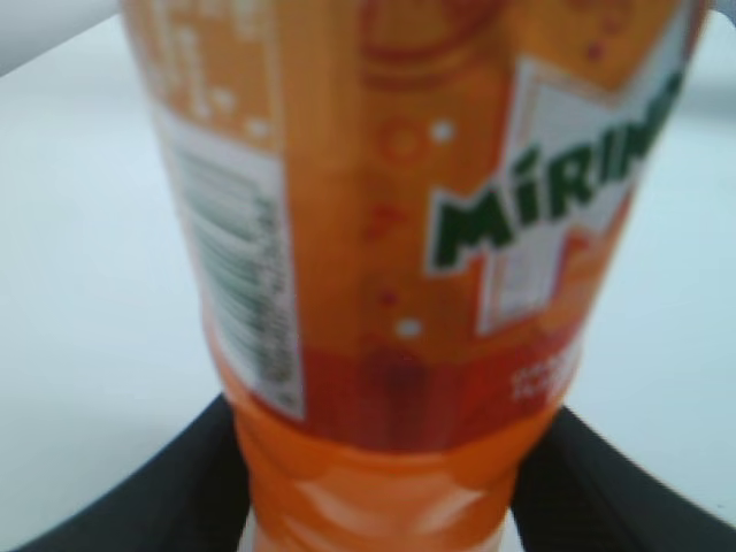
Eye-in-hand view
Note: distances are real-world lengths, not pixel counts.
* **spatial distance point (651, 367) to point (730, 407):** 0.022 m
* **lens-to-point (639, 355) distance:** 0.178 m
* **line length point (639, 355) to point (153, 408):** 0.150 m
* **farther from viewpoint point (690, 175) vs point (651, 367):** point (690, 175)
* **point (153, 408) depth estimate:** 0.171 m
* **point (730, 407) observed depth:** 0.162 m
